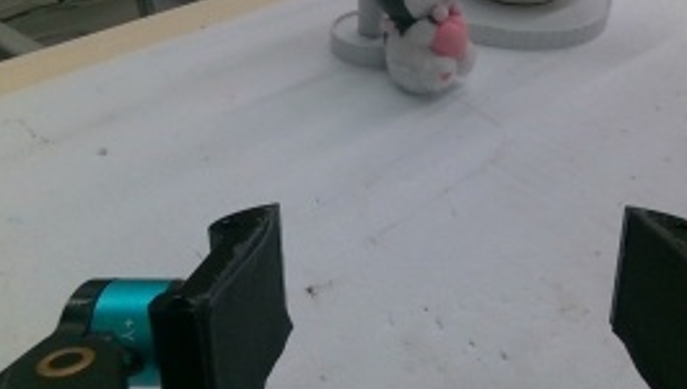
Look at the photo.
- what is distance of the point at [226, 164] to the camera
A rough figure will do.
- The depth is 13 inches.
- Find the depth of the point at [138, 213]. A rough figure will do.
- Close to 11 inches.
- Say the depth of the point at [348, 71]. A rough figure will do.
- That's 15 inches.
